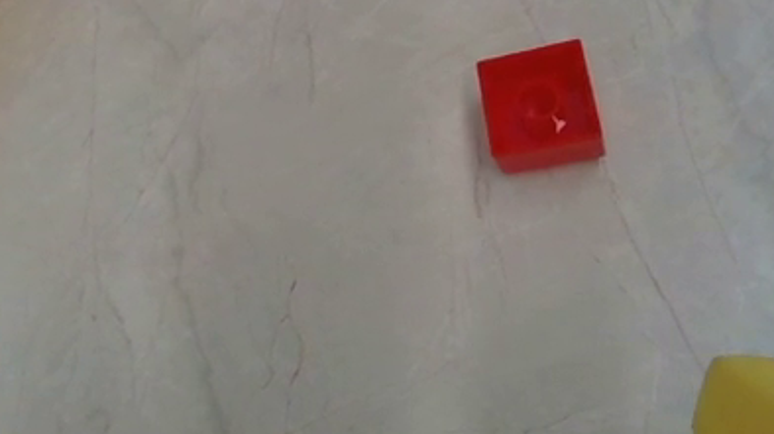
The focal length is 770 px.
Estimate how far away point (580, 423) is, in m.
0.213
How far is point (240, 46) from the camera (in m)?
0.305
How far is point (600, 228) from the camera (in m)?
0.229
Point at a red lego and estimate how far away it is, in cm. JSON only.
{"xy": [541, 110], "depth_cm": 22.6}
